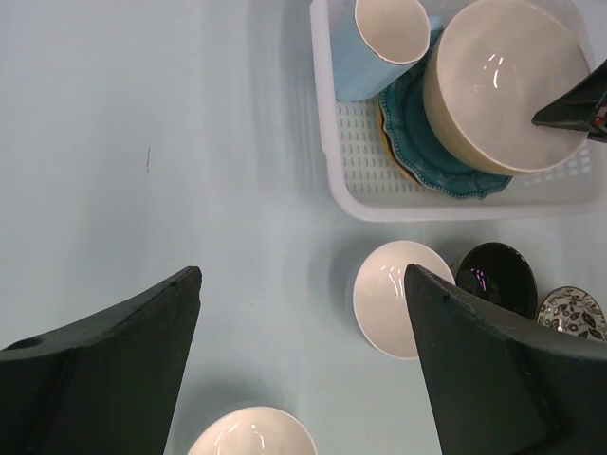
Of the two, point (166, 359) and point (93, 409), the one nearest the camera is point (93, 409).
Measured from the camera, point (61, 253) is 332 mm away.
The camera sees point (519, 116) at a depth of 411 mm.
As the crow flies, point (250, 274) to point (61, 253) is 174 mm.
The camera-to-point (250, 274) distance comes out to 381 mm.
